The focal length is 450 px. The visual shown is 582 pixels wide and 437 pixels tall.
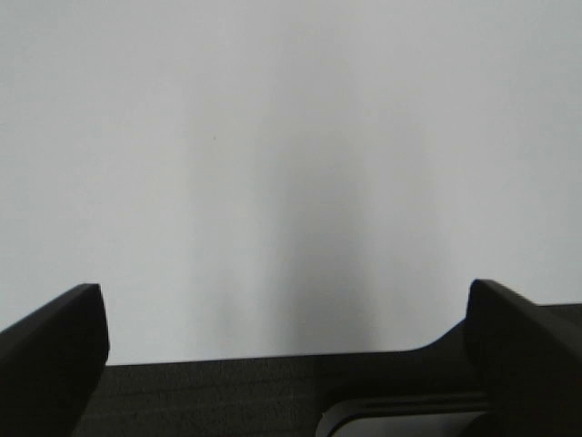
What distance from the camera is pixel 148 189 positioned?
30.5 cm

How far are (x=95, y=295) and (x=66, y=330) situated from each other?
0.047ft

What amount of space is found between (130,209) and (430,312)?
0.687 feet

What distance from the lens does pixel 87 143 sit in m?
0.312

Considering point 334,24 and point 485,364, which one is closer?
point 485,364

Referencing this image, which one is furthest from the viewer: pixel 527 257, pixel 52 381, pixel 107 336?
pixel 527 257

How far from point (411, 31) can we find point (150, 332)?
0.903ft

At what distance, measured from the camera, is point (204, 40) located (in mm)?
328

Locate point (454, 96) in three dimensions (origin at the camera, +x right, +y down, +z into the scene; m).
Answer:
(0.116, -0.072, 0.319)

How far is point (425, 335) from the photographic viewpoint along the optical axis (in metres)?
0.293

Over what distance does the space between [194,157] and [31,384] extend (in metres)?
0.232

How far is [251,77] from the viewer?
322 mm

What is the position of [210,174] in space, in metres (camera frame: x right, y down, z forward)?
(-0.054, -0.017, 0.307)

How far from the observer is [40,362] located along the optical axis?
90 mm

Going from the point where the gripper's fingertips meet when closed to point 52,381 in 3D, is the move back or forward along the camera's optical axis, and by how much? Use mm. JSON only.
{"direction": "back", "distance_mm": 26}

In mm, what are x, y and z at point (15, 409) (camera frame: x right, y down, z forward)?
(-50, 38, 82)

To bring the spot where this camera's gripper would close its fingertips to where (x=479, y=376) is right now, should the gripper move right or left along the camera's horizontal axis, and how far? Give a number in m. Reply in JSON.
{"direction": "right", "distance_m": 0.049}

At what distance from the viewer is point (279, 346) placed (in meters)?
0.290

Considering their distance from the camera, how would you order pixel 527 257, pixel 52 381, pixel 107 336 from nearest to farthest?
pixel 52 381 → pixel 107 336 → pixel 527 257

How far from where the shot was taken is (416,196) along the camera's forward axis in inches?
12.00

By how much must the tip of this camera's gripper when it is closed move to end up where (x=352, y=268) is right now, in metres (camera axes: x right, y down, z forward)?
(0.041, 0.014, 0.174)

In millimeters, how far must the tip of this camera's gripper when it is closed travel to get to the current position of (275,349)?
182

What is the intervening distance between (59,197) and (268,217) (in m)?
0.144

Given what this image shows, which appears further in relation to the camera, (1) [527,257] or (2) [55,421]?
(1) [527,257]

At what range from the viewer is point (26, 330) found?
91 mm

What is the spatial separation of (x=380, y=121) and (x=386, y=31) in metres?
0.069
